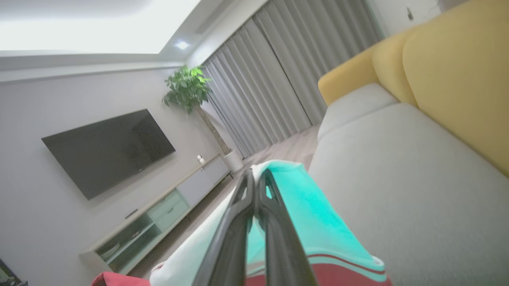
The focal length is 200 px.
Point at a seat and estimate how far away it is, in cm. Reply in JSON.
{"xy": [406, 174], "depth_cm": 54.5}
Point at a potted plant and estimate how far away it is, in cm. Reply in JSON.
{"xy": [187, 87], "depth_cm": 323.4}
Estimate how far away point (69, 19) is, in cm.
183.0
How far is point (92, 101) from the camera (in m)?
2.325
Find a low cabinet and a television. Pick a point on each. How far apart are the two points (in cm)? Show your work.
Low cabinet: pixel (159, 218), depth ~ 212.5 cm
Television: pixel (107, 150), depth ~ 220.2 cm
Offset across the image ~ 98.2 cm
Depth offset = 220.2 - 212.5 = 7.7 cm
Distance = sqrt(offset across the image**2 + depth offset**2) = sqrt(98.2**2 + 7.7**2) = 98.5 cm
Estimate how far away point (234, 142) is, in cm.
429.7
